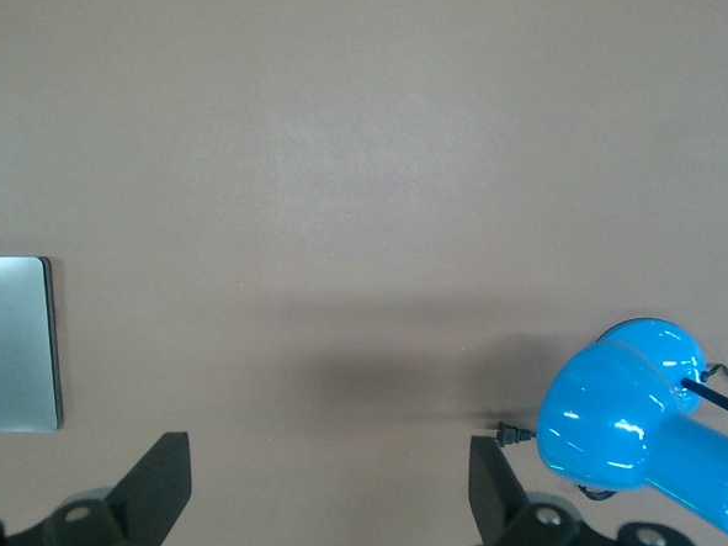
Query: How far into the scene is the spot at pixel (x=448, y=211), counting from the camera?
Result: 541mm from the camera.
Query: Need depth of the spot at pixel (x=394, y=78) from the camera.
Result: I'd estimate 525mm.
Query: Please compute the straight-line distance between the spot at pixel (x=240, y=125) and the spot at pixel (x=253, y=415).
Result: Close to 341mm.
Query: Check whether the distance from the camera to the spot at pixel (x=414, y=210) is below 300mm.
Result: no
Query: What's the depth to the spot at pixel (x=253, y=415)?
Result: Roughly 574mm from the viewpoint.
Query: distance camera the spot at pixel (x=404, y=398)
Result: The camera is 567mm from the spot at pixel (x=404, y=398).
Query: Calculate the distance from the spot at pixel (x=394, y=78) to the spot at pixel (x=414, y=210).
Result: About 147mm.
